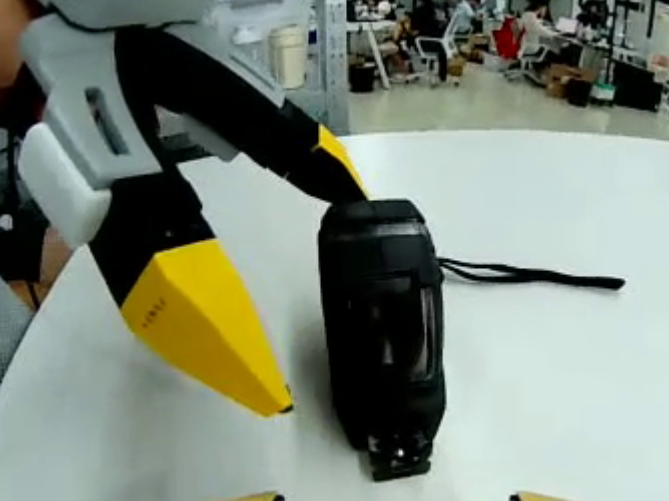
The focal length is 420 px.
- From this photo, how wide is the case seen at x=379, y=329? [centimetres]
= 4.3
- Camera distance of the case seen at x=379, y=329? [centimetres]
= 14.4
